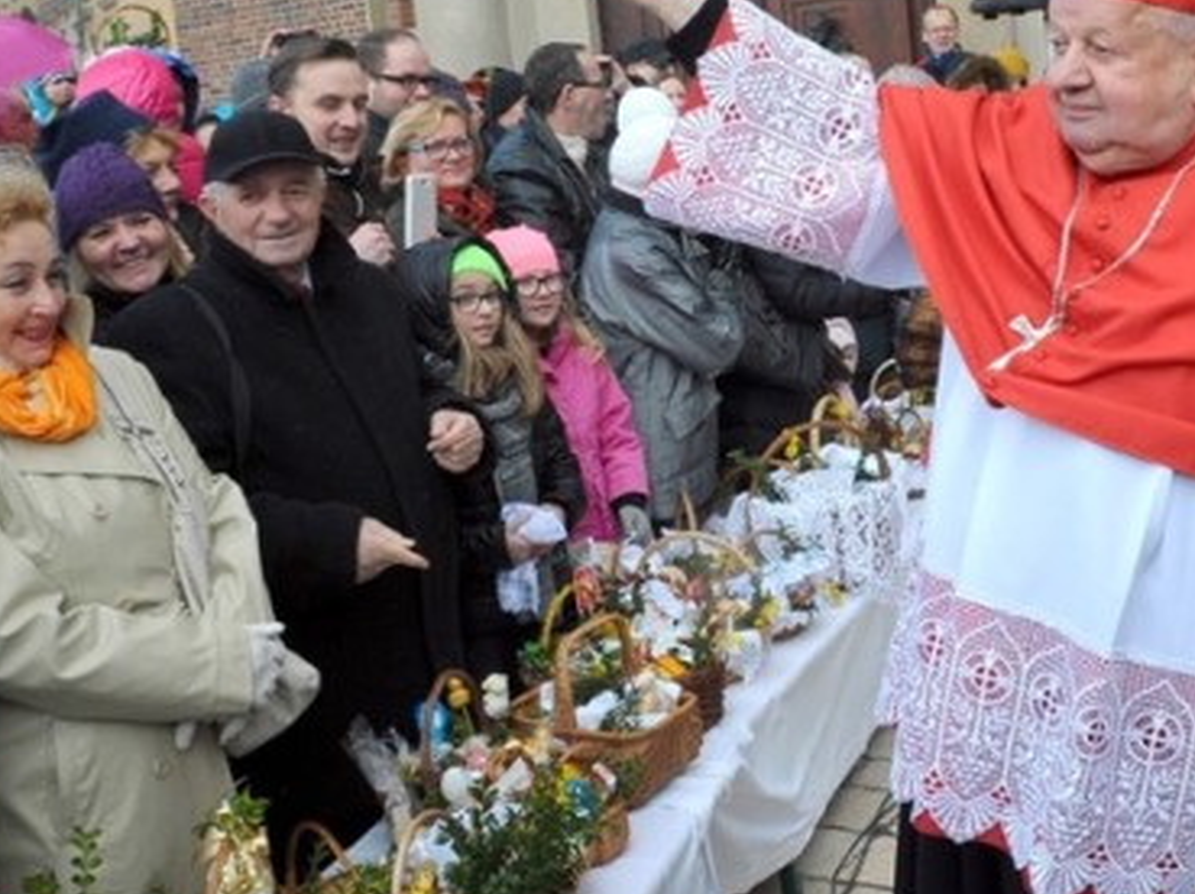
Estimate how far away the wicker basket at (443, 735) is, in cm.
365.7
